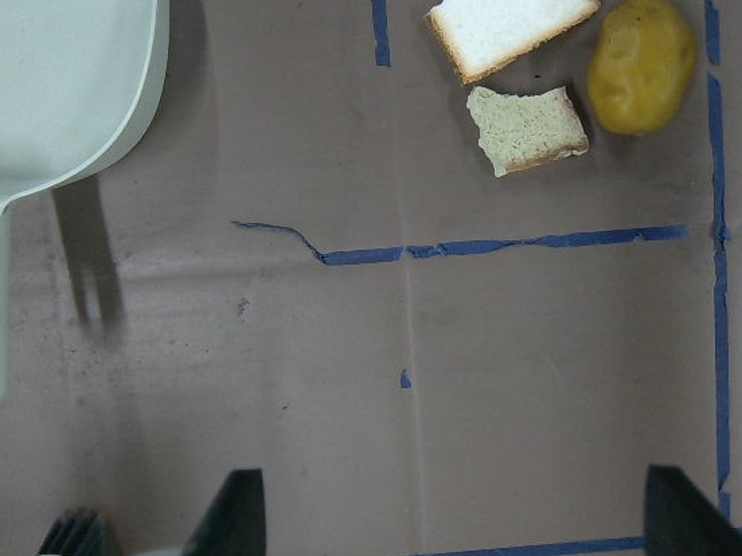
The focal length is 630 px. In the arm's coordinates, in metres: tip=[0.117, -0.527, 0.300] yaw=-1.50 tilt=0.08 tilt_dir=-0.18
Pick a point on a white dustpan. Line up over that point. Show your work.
White dustpan: pixel (70, 32)
Spot straight below the gripper: (415, 322)
Gap right in the image: about -0.240 m
Gap up in the image: about 0.212 m
Image right, in the arm's axes = (cos(yaw), sin(yaw)) = (cos(-1.50), sin(-1.50)) = (0.071, -0.997)
Image up, in the arm's axes = (-sin(yaw), cos(yaw)) = (0.997, 0.071)
Move = gap right * image right + gap up * image up = -0.240 * (0.071, -0.997) + 0.212 * (0.997, 0.071) = (0.194, 0.254) m
Goal = tip + move = (0.117, -0.527) + (0.194, 0.254) = (0.311, -0.273) m
Distance to move = sqrt(0.194^2 + 0.254^2) = 0.320 m
Lined up before the move (within 0.02 m)? 0.320 >= 0.02, so no
